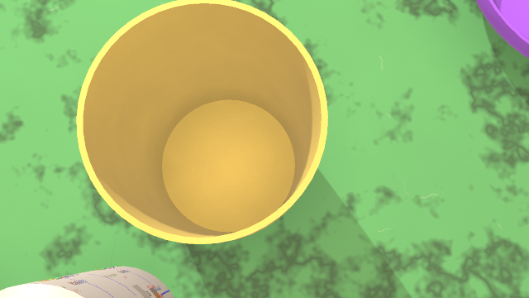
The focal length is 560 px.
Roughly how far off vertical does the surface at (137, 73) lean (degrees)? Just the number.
1

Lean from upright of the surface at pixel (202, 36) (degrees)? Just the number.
1

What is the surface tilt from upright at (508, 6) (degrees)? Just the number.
90

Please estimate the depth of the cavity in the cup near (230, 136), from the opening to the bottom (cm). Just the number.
12.6

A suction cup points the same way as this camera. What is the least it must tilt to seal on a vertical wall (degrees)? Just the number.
81

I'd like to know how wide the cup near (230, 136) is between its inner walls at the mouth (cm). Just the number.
7.9

